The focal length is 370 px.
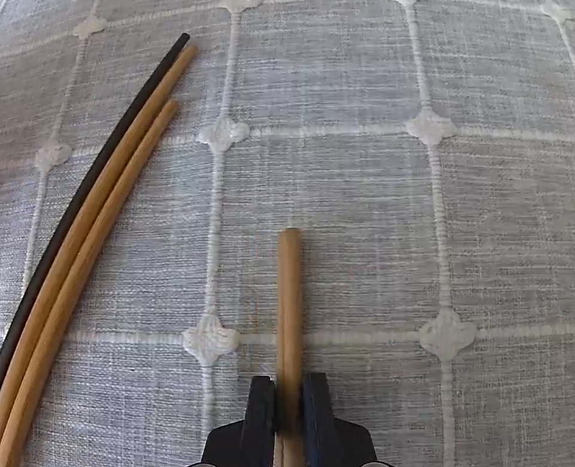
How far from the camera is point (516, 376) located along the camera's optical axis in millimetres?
116

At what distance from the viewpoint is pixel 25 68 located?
0.575ft

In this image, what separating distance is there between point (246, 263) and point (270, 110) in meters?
0.057

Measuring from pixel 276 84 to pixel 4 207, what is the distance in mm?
120

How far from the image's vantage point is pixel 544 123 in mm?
141

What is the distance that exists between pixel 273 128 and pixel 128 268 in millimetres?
69

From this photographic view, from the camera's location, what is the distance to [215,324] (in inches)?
5.12

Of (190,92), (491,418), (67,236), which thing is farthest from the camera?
(190,92)

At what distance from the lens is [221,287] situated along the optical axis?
0.134m

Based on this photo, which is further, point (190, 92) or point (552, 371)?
point (190, 92)

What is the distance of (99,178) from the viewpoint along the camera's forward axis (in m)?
0.145

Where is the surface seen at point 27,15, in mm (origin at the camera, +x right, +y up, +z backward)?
(-141, 122, -188)

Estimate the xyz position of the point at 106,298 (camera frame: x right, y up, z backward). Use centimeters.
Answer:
(-6.1, -2.1, -13.7)

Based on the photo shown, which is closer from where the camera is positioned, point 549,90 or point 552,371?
point 552,371

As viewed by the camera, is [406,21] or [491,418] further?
[406,21]

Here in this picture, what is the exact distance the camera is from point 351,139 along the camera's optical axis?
0.480ft

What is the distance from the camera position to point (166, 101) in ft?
0.519

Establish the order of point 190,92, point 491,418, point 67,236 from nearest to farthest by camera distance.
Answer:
point 491,418 → point 67,236 → point 190,92

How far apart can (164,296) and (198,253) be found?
0.058 feet

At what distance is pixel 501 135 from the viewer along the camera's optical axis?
14.2cm

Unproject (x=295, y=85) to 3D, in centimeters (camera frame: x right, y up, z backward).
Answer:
(0.3, 5.5, -15.5)

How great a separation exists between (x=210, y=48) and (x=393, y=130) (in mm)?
81

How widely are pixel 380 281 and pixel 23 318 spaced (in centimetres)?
12.2
